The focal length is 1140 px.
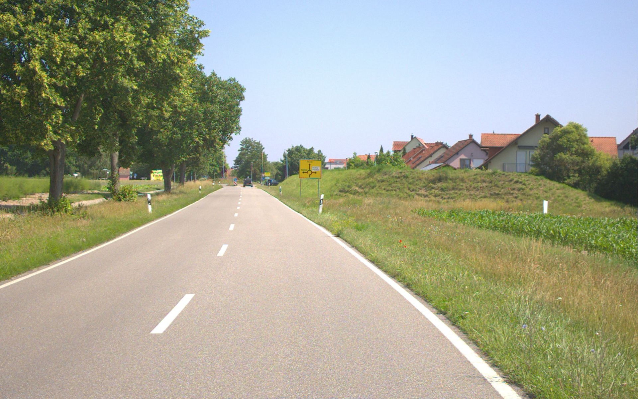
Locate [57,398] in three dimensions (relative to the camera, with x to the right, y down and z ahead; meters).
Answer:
(-1.83, 1.43, 8.07)

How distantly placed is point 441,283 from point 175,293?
3.63m

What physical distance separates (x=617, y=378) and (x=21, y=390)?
429 centimetres

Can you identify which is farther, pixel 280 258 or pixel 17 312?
pixel 280 258

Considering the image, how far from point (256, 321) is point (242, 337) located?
50.8 inches

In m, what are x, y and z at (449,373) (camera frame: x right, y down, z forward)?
(1.05, 1.40, 9.01)

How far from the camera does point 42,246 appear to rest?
22.7 meters

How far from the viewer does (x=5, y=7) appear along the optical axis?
35.3 m

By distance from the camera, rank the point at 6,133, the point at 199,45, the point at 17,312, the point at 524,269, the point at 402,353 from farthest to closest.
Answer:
the point at 199,45 → the point at 6,133 → the point at 524,269 → the point at 17,312 → the point at 402,353

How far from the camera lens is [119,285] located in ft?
55.1

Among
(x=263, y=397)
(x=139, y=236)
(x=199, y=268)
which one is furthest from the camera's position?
(x=139, y=236)

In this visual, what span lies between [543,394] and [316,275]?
1064 cm

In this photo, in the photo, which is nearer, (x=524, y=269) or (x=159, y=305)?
(x=159, y=305)

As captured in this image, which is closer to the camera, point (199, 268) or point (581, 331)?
point (581, 331)

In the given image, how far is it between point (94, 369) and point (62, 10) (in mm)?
28078

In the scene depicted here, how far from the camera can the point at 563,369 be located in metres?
8.42

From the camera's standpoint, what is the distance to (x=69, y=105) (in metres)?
38.9

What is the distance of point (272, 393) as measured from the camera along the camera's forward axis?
8205mm

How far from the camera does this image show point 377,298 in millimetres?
14802

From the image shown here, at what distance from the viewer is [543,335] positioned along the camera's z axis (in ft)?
33.4

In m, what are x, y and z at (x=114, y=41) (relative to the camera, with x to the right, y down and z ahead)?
(-6.36, -4.81, 35.76)

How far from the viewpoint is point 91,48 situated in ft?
117

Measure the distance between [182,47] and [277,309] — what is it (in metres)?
26.2
